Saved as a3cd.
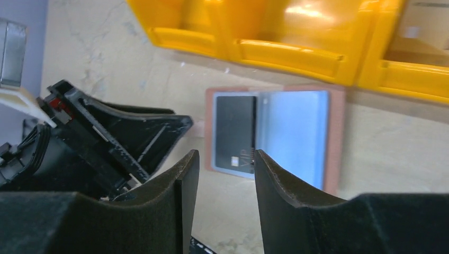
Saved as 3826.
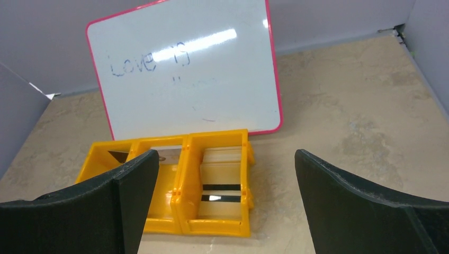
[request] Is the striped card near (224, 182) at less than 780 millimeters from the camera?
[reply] Yes.
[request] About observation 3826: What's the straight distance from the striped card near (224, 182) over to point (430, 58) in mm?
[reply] Roughly 496 millimeters.
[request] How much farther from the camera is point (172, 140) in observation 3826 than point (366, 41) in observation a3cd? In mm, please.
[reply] 317 millimeters.
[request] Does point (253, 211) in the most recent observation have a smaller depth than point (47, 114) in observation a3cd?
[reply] No.
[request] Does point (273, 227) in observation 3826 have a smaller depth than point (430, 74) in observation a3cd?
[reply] No.
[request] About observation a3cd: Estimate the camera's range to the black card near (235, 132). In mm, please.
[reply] Roughly 265 millimeters.
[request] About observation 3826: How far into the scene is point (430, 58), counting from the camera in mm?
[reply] Roughly 473 millimeters.
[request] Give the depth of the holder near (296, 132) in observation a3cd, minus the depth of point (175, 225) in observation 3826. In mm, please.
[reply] -168 millimeters.
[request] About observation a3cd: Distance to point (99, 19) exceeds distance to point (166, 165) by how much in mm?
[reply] Roughly 61 millimeters.
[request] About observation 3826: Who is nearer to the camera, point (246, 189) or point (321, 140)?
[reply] Point (246, 189).
